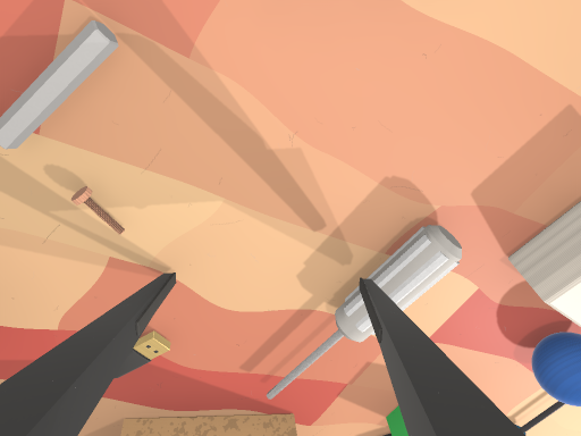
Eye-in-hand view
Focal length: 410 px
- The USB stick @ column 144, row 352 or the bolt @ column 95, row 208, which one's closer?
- the bolt
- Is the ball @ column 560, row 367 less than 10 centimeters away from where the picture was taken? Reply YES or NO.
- NO
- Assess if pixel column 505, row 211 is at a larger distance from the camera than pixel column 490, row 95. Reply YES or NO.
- YES
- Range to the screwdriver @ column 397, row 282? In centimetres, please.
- 17.4 centimeters
